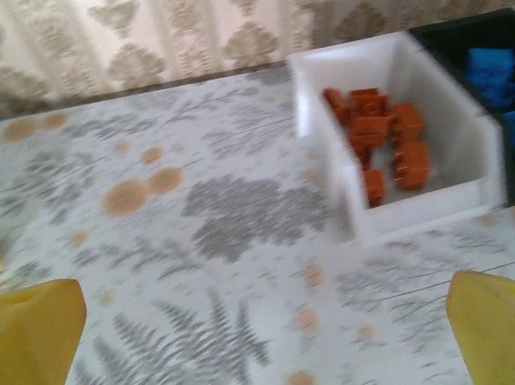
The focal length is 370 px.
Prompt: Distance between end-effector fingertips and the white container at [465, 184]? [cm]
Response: 24.2 centimetres

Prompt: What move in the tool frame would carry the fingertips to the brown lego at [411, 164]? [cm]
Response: 12.7 centimetres to the right, then 6.5 centimetres down, then 20.5 centimetres forward

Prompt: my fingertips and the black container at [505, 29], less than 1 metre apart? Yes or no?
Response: yes

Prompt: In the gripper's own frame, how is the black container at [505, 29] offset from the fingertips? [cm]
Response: 24.8 centimetres to the right, then 3.2 centimetres up, then 31.9 centimetres forward

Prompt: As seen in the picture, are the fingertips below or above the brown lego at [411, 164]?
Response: below

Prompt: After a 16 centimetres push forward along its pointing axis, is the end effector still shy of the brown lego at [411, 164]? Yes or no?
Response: yes

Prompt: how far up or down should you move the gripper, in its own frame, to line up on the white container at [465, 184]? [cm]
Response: 6.5 centimetres down

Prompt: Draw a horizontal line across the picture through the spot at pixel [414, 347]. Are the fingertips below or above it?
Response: above

